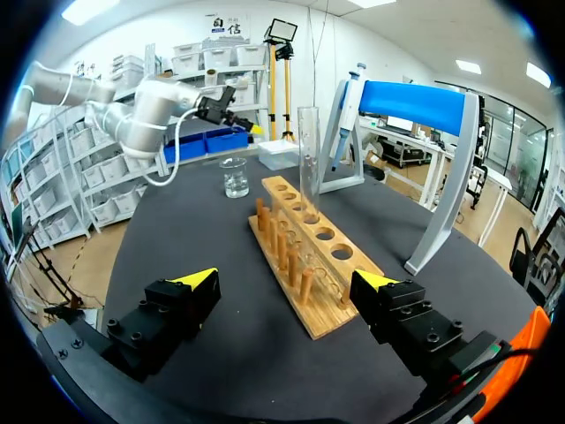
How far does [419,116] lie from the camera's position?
200mm

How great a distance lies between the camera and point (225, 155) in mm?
2033

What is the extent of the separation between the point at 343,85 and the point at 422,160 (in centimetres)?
372.8

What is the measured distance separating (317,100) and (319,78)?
355mm

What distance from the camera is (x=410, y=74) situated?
2.743 metres

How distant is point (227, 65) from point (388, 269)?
6.412 ft

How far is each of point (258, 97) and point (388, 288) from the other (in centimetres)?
230.0

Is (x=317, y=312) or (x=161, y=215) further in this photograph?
(x=161, y=215)

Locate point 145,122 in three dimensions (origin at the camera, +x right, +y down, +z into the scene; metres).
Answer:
(-0.283, -0.168, 0.266)

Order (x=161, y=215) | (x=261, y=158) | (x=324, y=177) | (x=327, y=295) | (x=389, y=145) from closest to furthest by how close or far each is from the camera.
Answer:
(x=327, y=295) → (x=161, y=215) → (x=324, y=177) → (x=261, y=158) → (x=389, y=145)

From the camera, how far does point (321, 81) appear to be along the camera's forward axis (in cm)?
225.3

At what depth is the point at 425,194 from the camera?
1.441 m

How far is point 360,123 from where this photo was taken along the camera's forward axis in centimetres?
196.1

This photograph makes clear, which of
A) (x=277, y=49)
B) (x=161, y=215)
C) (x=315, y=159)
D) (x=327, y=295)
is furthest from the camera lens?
(x=277, y=49)

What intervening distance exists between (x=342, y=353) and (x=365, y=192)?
38.4 centimetres

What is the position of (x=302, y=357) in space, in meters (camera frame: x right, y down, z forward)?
(0.017, 0.159, 0.148)

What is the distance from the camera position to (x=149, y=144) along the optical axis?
0.302 meters

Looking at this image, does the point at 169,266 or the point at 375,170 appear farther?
the point at 375,170

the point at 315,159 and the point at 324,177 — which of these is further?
the point at 324,177

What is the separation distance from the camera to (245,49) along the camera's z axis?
1278 millimetres

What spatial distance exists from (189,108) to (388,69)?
3.963 m

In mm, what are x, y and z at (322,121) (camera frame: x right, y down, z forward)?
(552, -1281, 2582)

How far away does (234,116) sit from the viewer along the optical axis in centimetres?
45.0
